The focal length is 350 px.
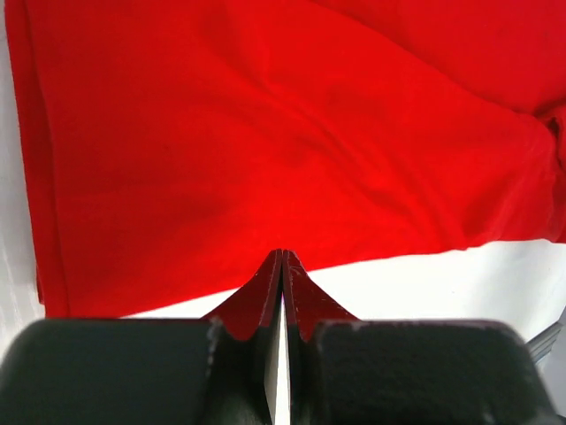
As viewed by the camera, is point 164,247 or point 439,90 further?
point 439,90

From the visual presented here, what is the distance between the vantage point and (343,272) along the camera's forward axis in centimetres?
24.6

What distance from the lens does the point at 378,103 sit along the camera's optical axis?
19.4 centimetres

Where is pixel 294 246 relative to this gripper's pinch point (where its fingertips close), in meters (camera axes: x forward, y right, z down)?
(0.053, 0.008, -0.001)

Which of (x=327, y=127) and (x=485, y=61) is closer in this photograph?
(x=327, y=127)

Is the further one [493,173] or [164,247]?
[493,173]

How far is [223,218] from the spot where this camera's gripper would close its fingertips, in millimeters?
39

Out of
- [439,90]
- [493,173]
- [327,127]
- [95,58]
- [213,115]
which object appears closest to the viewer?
[95,58]

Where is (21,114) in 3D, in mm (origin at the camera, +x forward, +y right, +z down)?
(116, -89, -35)

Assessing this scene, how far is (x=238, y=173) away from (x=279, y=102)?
0.127 feet

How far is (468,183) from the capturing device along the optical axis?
10.72 inches

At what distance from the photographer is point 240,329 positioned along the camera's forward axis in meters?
0.070

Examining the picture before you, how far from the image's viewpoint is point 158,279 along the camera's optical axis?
0.524ft

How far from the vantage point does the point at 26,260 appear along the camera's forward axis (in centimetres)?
13.5

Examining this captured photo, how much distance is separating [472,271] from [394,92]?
260 millimetres

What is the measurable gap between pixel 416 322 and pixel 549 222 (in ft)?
1.603

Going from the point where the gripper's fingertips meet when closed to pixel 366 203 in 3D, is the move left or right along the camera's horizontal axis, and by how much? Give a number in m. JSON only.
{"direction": "right", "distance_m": 0.053}

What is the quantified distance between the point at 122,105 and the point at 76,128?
0.060ft

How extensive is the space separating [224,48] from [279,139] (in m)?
0.050

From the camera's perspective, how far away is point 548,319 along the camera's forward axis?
2.267 feet

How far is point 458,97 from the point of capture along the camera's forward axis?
234 mm

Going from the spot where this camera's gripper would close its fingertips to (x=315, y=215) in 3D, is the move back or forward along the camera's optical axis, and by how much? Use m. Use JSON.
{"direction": "forward", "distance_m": 0.051}

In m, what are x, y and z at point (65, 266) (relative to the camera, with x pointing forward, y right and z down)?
(0.137, -0.087, 0.019)

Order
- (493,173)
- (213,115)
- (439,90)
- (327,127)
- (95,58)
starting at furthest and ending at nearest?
(493,173), (439,90), (327,127), (213,115), (95,58)

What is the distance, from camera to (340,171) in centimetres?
19.7

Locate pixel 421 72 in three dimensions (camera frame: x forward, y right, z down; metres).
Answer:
(0.204, 0.081, -0.086)
